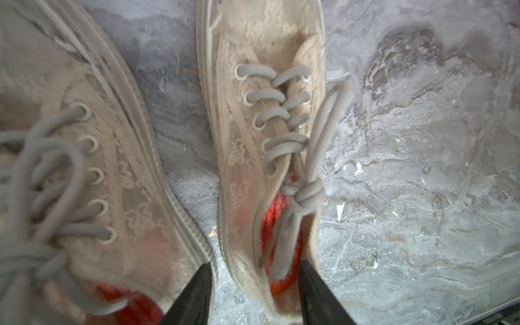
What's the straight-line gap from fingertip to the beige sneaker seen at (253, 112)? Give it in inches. About 3.2 in straight-line.
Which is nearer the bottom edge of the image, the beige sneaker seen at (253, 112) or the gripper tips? The gripper tips are closer to the bottom edge than the beige sneaker seen at (253, 112).
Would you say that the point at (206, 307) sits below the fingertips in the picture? Yes.
